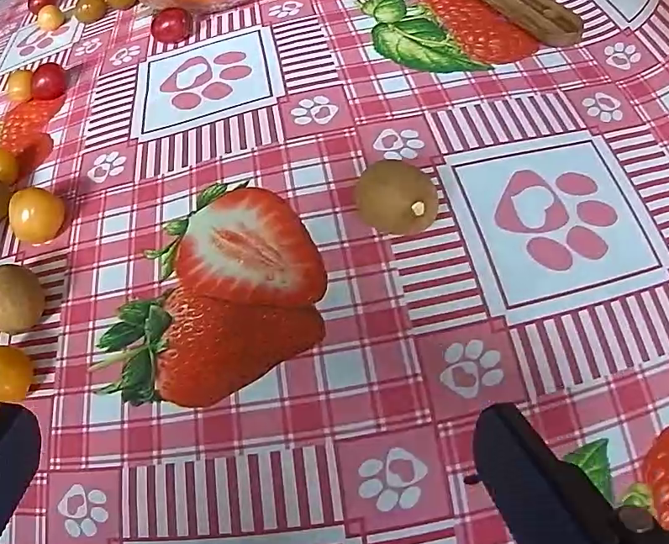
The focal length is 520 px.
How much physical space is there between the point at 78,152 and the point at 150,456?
0.156 m

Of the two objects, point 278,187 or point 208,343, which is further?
point 278,187

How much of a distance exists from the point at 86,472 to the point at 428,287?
12.8cm

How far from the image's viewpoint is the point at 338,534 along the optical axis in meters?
0.130

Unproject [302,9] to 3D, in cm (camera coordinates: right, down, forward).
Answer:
(-1.4, -14.5, 26.1)

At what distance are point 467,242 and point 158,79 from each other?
180 mm

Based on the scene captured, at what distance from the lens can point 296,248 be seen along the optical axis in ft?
0.592

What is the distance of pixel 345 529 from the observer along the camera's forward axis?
5.16 inches

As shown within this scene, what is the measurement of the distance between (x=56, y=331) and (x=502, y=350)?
0.519 ft

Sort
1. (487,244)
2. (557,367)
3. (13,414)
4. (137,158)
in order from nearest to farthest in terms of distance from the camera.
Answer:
1. (13,414)
2. (557,367)
3. (487,244)
4. (137,158)

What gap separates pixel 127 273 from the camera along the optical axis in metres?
0.185

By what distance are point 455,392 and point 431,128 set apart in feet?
0.355

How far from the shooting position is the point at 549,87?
208 millimetres

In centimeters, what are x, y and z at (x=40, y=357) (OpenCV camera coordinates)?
(-10.9, 3.3, 17.0)

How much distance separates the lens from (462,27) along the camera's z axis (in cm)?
23.6

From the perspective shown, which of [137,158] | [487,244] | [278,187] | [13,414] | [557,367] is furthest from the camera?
[137,158]

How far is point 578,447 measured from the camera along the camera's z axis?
0.133 meters

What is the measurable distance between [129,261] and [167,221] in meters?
0.022

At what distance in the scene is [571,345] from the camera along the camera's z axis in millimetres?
151

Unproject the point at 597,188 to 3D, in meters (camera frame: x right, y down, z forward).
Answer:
(0.102, -0.031, 0.179)

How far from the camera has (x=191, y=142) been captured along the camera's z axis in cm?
21.7

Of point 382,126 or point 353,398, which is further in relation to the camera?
point 382,126
